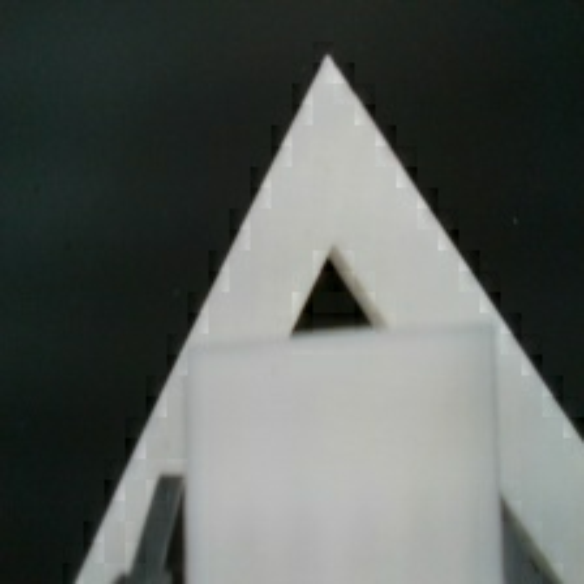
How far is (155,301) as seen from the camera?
137 mm

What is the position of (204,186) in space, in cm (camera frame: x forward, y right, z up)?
(13.8, -3.1, 1.9)

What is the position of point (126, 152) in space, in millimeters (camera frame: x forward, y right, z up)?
(137, -56, 25)

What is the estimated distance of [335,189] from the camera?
4.34 inches

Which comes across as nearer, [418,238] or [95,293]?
[418,238]

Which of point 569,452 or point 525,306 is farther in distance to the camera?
point 525,306

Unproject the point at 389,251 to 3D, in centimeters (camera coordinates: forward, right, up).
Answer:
(11.0, 2.5, 0.5)

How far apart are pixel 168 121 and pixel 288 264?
0.056 m

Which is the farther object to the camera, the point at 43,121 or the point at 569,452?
the point at 43,121

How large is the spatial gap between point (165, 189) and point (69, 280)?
0.117 feet

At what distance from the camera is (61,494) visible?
0.136 m

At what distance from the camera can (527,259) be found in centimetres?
14.1

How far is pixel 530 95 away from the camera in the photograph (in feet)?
0.464

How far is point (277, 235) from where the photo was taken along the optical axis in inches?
4.32

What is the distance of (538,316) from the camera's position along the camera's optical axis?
14.2 cm

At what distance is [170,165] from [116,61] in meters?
0.026

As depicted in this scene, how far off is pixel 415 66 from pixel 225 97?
0.065 m

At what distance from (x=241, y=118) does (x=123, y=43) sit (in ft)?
0.134

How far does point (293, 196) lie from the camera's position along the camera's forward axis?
0.361ft

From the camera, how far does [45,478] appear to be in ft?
0.445

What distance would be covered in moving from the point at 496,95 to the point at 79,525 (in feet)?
0.530
